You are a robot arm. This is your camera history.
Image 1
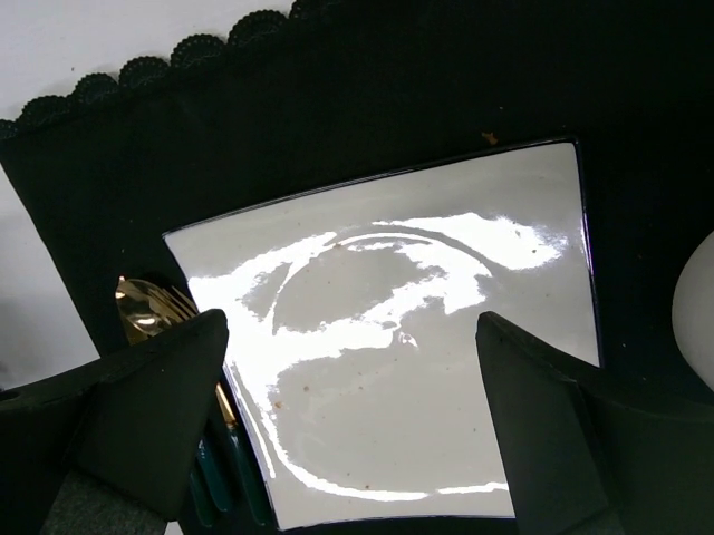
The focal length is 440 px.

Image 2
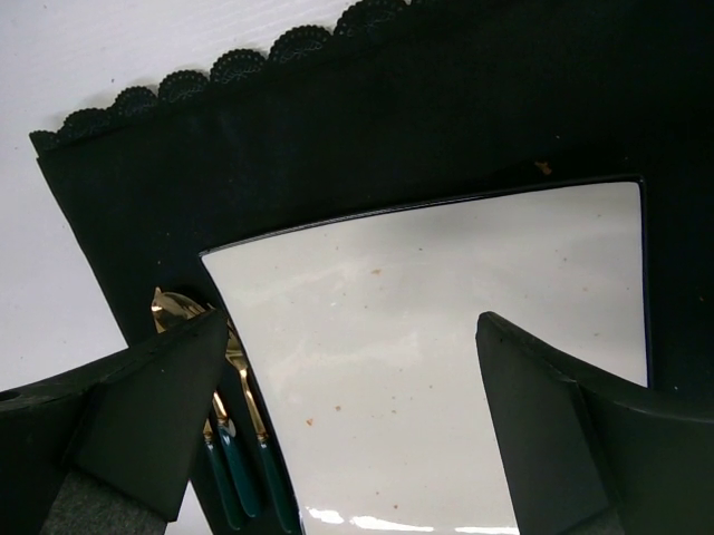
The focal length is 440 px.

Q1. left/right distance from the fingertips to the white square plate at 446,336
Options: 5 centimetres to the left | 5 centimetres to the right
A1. 5 centimetres to the right

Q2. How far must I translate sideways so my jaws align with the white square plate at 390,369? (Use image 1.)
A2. 2 centimetres to the right

